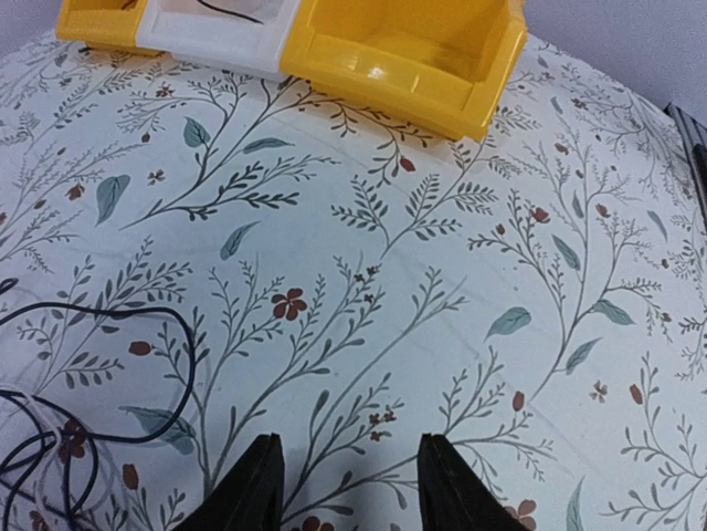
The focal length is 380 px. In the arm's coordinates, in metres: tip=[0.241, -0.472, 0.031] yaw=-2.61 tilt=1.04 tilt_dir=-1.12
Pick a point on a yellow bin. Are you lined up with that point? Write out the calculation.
Yellow bin: at (401, 61)
Going straight down, the gripper lands at: (341, 457)
Gap right in the image ≈ 0.025 m
Gap up in the image ≈ 0.176 m
Image right, in the arm's axes = (cos(yaw), sin(yaw)) = (cos(-2.61), sin(-2.61)) = (-0.862, -0.507)
Image up, in the arm's axes = (-sin(yaw), cos(yaw)) = (0.507, -0.862)
Move = gap right * image right + gap up * image up = 0.025 * (-0.862, -0.507) + 0.176 * (0.507, -0.862) = (0.068, -0.164) m
Goal = tip + move = (0.241, -0.472) + (0.068, -0.164) = (0.309, -0.636) m
Distance to move = sqrt(0.068^2 + (-0.164)^2) = 0.178 m
Lined up (within 0.02 m)? 0.178 >= 0.02, so no
